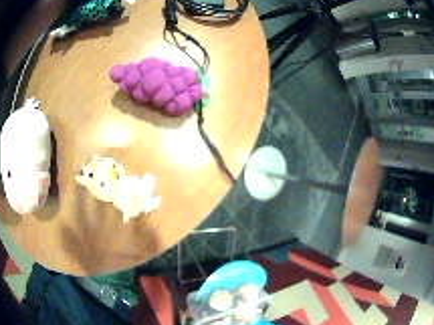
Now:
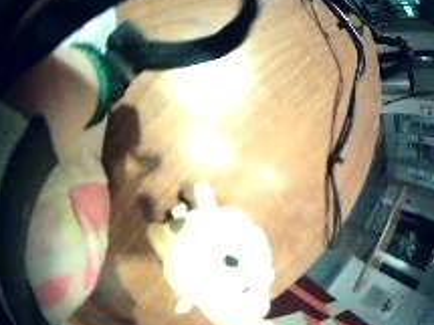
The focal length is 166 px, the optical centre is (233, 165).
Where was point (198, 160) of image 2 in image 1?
[118, 137]
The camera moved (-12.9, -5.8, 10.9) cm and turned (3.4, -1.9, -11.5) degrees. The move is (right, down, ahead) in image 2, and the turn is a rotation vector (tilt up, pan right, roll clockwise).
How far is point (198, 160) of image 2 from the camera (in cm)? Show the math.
Same point in image 1: (118, 137)
Lens distortion: too large to triangulate
Depth by eye ≈ 10.0 cm
